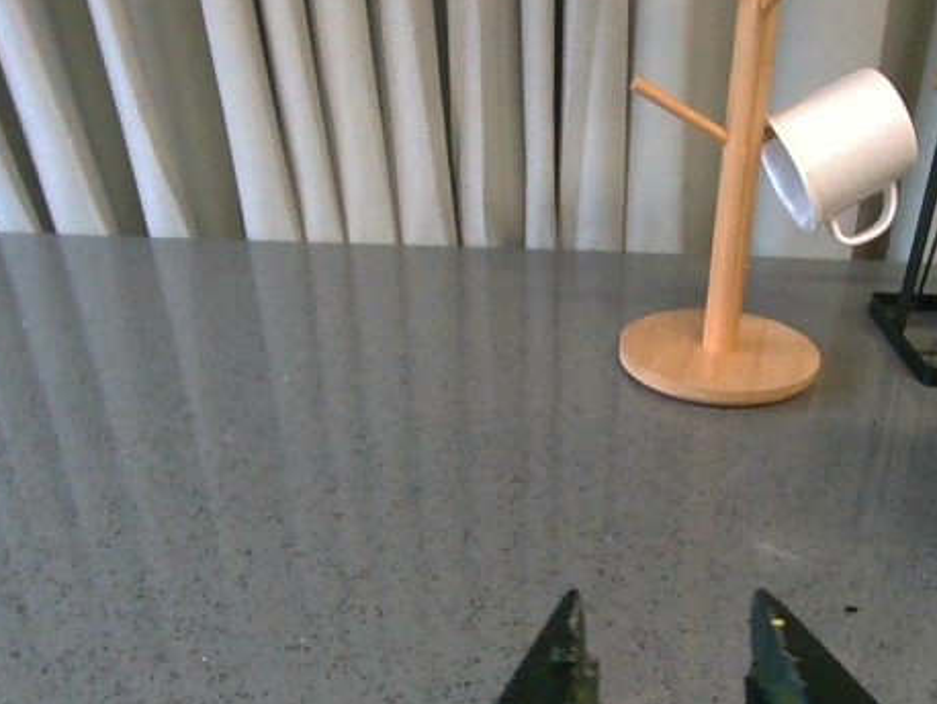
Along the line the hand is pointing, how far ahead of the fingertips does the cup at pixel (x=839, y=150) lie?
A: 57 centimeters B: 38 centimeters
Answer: B
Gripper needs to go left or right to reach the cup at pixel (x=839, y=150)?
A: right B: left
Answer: A
